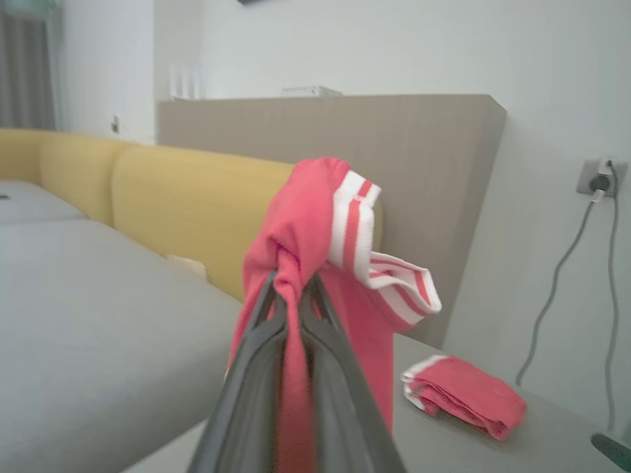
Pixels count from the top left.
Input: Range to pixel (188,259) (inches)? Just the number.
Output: 39.4
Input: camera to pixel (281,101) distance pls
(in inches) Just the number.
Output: 43.9
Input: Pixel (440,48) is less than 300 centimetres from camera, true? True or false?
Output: true
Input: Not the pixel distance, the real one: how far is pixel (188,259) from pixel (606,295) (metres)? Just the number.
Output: 1.182
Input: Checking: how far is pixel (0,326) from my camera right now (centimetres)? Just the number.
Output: 53.4
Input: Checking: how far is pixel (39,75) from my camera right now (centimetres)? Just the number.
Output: 261.3
